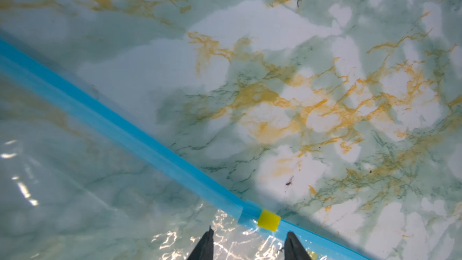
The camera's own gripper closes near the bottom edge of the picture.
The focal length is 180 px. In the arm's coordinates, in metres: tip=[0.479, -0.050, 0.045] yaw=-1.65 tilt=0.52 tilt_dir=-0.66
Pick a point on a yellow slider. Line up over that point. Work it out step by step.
Yellow slider: pixel (269, 219)
Spot straight below the gripper: (233, 216)
Error right in the image ≈ 0.023 m
Error up in the image ≈ -0.002 m
Image right, in the arm's axes = (cos(yaw), sin(yaw)) = (cos(-1.65), sin(-1.65)) = (-0.079, -0.997)
Image up, in the arm's axes = (-sin(yaw), cos(yaw)) = (0.997, -0.079)
Move = error right * image right + error up * image up = 0.023 * (-0.079, -0.997) + (-0.002) * (0.997, -0.079) = (-0.004, -0.023) m
New position = tip + move = (0.479, -0.050) + (-0.004, -0.023) = (0.475, -0.073) m
Distance to move = sqrt((-0.004)^2 + (-0.023)^2) = 0.023 m
Lined up to begin with (within 0.02 m)? 0.023 >= 0.02, so no
